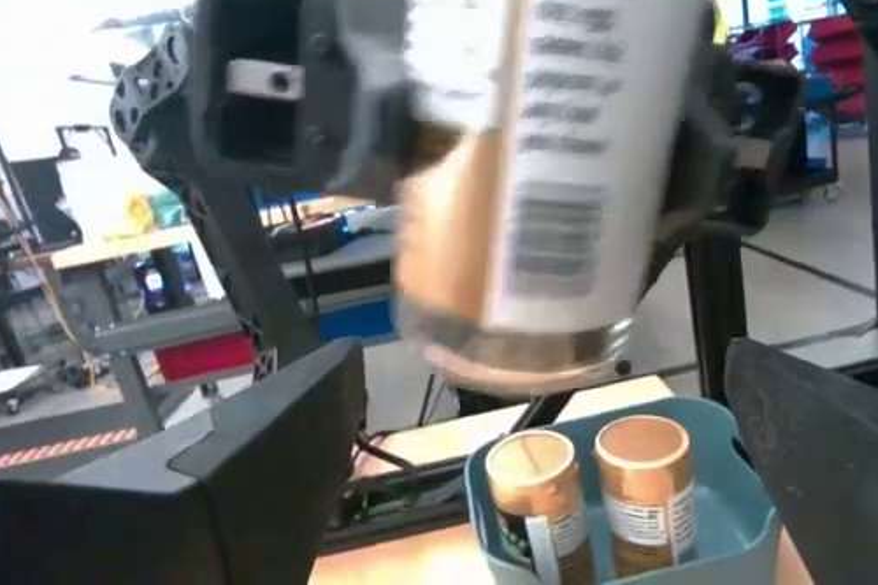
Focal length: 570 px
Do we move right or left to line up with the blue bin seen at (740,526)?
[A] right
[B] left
[A]

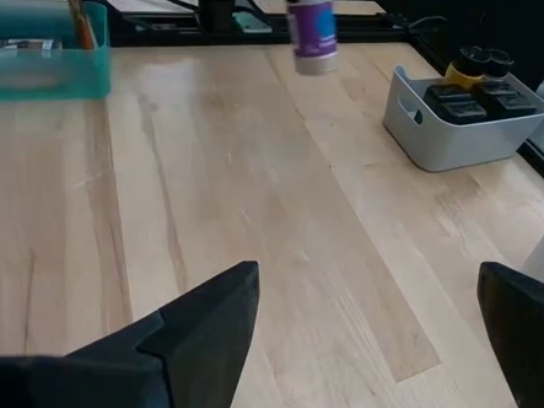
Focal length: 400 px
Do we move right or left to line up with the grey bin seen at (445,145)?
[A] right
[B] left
[A]

